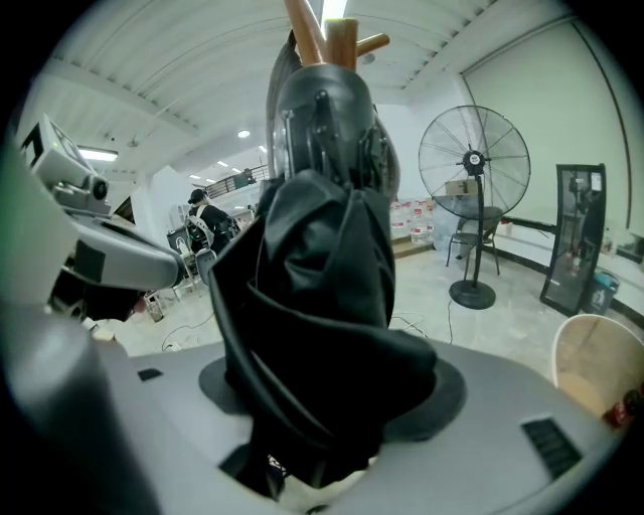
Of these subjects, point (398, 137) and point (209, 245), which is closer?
point (209, 245)

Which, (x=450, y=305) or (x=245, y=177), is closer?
(x=450, y=305)

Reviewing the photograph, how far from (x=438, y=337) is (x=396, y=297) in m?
0.537

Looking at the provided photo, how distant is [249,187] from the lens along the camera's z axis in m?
6.877

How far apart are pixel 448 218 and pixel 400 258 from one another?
828 millimetres

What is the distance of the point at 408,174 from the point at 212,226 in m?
3.648

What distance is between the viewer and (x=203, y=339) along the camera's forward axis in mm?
1164

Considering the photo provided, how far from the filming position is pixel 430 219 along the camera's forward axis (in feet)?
6.674

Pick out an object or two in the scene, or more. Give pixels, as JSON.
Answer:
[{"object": "mirror", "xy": [573, 236]}, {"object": "wooden coat stand", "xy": [306, 31]}, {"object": "standing fan", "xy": [472, 171]}, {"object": "black folded umbrella", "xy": [322, 291]}]

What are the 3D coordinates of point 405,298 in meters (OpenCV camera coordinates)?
(0.679, 0.372, 1.244)

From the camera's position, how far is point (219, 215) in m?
1.581

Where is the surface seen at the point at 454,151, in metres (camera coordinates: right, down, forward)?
(0.880, -0.737, 0.750)

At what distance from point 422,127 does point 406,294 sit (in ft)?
9.442

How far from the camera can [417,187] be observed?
8.895ft

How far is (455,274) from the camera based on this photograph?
134.9 cm

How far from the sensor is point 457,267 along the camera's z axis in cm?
145.2

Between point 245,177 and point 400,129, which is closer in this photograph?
point 400,129

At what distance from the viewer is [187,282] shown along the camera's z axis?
234.8 cm
